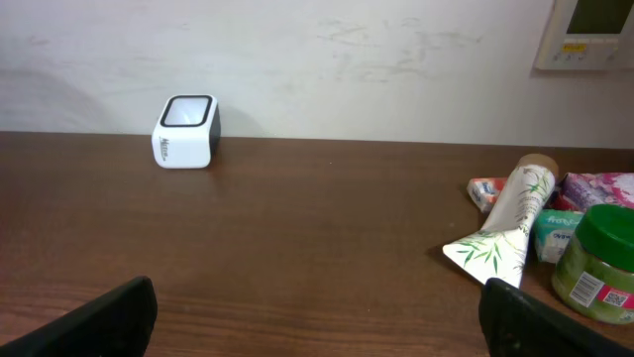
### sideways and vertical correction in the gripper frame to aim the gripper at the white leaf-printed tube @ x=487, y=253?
right by 17.0 centimetres, down by 12.7 centimetres

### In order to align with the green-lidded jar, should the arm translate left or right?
right

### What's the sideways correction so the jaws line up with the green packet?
right by 26.8 centimetres

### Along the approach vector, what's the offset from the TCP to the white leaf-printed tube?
18.5 centimetres

